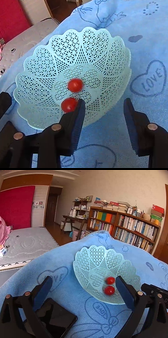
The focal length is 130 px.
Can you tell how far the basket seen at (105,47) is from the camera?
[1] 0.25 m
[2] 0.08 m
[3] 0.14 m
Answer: 1
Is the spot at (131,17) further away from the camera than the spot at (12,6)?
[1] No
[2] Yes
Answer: 1
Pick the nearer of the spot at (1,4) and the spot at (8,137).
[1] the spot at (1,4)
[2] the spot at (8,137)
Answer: 2
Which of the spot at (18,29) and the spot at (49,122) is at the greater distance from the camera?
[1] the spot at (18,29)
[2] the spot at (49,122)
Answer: 1
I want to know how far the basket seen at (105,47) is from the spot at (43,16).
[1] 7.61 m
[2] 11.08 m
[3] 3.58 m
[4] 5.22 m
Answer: 3
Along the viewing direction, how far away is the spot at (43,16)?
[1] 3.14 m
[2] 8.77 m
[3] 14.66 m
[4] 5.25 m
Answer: 1
